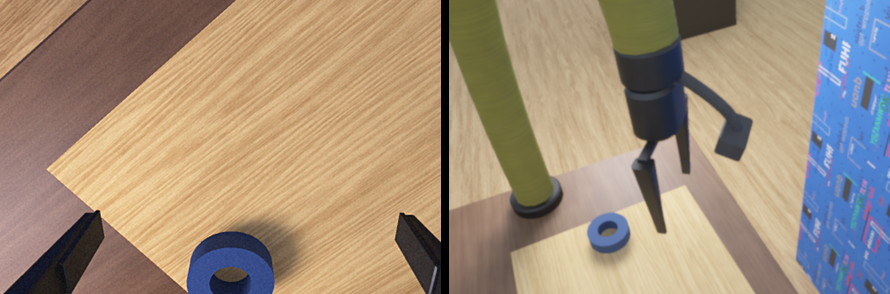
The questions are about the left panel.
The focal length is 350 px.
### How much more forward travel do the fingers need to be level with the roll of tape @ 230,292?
11 centimeters

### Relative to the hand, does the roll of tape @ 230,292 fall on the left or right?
left

